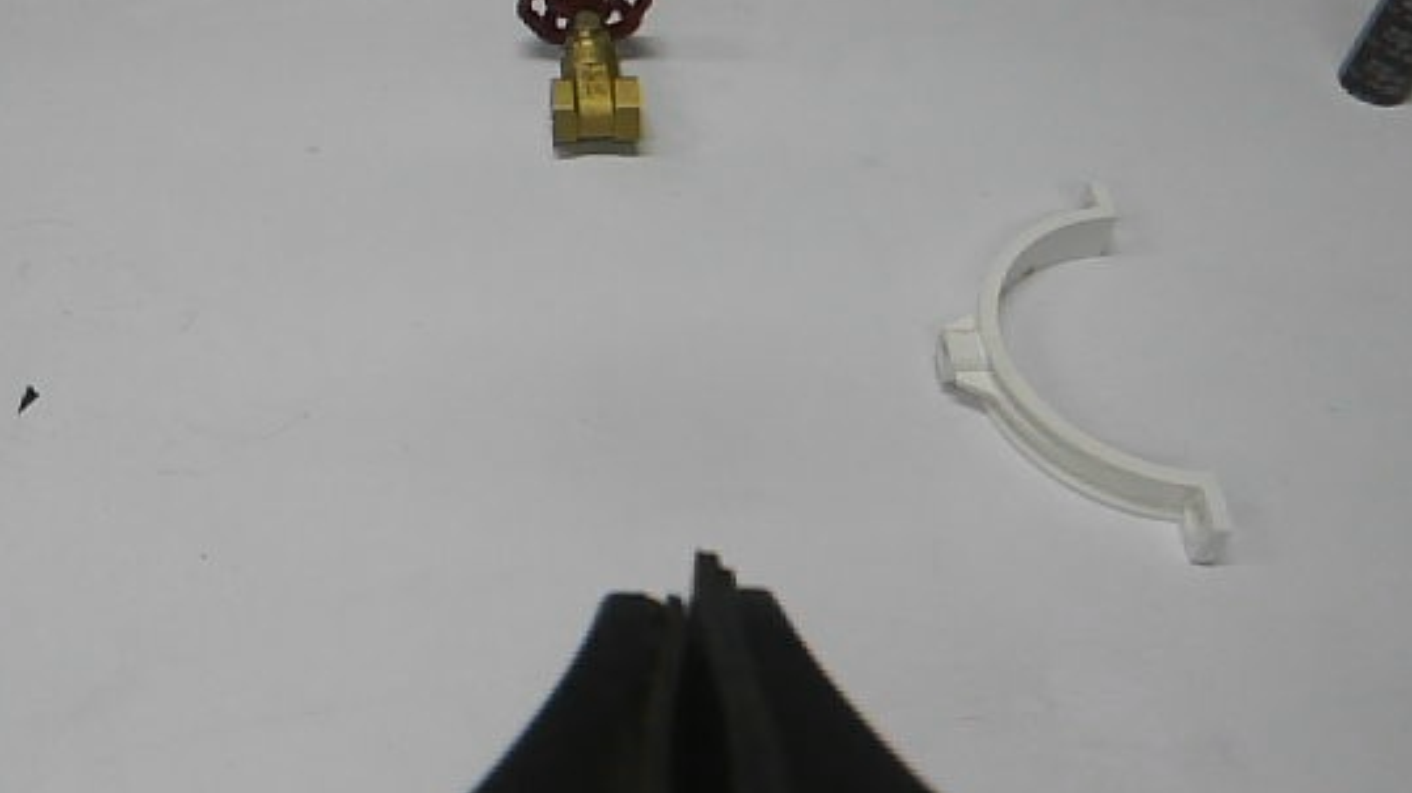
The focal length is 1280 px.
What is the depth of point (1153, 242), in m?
0.480
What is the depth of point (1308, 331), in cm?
45.5
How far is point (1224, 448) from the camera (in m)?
0.423
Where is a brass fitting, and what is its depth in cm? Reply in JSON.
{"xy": [595, 105], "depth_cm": 48.0}
